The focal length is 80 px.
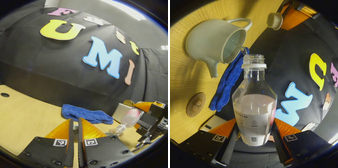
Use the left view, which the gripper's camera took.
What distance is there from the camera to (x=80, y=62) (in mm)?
507

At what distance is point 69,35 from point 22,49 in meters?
0.383

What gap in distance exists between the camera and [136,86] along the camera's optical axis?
0.782 m

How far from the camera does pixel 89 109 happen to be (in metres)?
0.556

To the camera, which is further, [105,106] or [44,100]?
[105,106]

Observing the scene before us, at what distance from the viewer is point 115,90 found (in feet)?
2.117

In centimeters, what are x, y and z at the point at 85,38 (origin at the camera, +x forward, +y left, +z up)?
(52.5, -2.6, 43.7)

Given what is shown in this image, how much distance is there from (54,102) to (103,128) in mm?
368

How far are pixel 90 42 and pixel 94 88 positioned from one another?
0.436 m

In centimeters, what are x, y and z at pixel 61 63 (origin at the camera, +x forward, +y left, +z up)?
(45.8, 14.8, 15.3)

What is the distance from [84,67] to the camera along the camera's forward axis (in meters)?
0.521

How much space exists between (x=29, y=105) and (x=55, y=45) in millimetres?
473

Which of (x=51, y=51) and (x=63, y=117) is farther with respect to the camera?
(x=51, y=51)

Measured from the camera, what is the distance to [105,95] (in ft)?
1.977

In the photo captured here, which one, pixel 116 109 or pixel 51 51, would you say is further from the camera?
pixel 116 109

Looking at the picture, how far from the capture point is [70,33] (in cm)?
45.9

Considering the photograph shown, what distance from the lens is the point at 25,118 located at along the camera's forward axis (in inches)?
6.95

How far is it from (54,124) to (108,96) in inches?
19.82

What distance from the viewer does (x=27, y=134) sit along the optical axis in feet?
0.359

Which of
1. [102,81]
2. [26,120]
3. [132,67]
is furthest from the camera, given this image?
[132,67]

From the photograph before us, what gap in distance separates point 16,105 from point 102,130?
0.444 m

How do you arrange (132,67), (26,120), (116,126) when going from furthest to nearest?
(132,67) > (116,126) > (26,120)

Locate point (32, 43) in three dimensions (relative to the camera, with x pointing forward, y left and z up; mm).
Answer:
(367, 355, 348)
